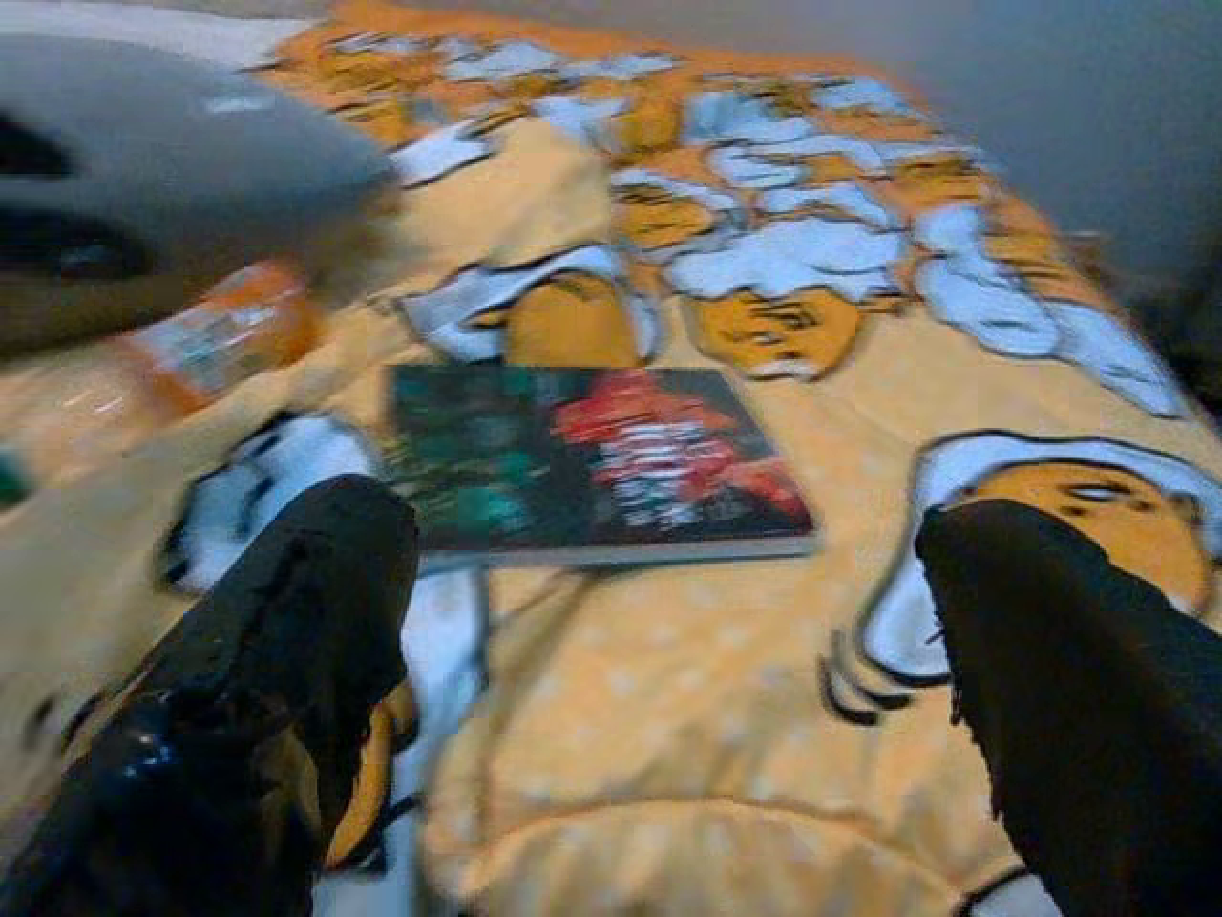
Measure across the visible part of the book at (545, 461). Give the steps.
Physical size ≈ 20.1 cm
Edge pixels: (382, 455), (787, 472)
Apparent size = sqrt((787 - 382)^2 + (472 - 455)^2) = 405 px
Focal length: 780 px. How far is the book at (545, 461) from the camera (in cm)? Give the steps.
Depth = focal length * physical size / apparent size = 780 * 20.1 / 405 = 38.7 cm
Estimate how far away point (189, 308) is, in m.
0.40
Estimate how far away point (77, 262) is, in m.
0.40
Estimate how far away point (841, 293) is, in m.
0.58
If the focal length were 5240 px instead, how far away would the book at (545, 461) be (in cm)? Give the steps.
Depth = focal length * physical size / apparent size = 5240 * 20.1 / 405 = 260.1 cm
